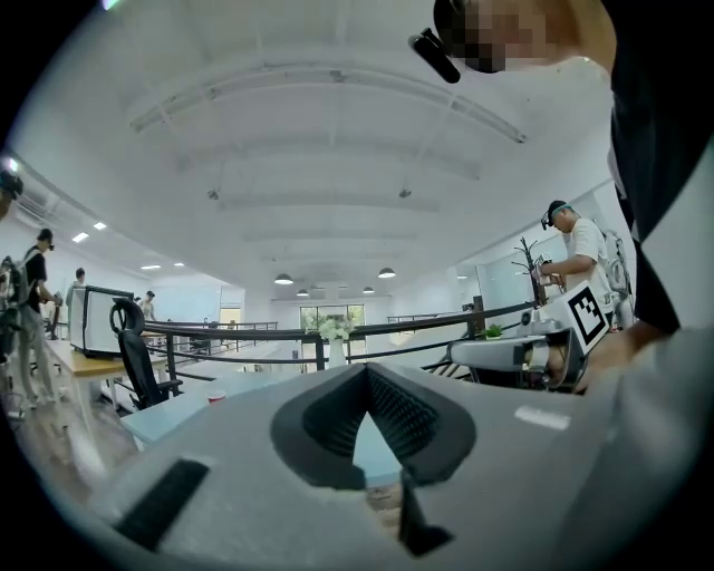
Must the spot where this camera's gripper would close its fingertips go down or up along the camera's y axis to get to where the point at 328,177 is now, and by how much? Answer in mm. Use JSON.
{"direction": "up", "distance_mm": 2122}

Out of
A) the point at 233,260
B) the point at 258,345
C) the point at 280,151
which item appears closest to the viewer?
the point at 280,151

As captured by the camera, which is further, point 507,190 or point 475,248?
point 475,248

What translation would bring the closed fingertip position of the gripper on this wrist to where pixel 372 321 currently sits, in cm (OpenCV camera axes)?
(38.3, 155.6, 666.3)

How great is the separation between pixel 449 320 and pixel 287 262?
5.727 m

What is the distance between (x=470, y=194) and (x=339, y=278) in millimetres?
5330

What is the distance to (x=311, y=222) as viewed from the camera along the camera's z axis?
4389 millimetres

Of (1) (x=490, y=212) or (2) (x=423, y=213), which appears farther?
(2) (x=423, y=213)

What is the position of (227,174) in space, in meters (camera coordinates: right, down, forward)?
(-2.530, -2.022, 2.326)

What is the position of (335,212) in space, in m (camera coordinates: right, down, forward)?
(-0.692, -1.782, 4.073)

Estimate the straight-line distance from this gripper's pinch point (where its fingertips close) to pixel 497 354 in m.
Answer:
0.132

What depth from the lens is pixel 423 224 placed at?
476.9 centimetres

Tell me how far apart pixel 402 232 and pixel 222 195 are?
4900 mm

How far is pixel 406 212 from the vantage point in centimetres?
421.0

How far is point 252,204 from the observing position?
3330mm

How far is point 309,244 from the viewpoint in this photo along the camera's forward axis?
5.309m

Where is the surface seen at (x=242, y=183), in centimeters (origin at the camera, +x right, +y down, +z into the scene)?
(-239.1, -198.1, 266.6)

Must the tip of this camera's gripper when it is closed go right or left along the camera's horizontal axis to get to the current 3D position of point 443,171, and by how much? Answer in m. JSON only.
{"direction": "right", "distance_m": 1.494}

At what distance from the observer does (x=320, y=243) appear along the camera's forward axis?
5329mm

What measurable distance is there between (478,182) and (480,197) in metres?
0.355

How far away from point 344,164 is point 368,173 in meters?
0.520

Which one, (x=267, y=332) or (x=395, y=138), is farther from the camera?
(x=395, y=138)

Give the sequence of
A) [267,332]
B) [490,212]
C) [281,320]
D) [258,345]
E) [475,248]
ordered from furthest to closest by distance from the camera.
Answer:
[281,320], [258,345], [475,248], [490,212], [267,332]

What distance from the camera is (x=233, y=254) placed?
417.6 centimetres

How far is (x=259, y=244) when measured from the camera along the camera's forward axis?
4.813 m

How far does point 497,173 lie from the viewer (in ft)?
8.084

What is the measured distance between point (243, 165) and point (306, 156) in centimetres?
116.9
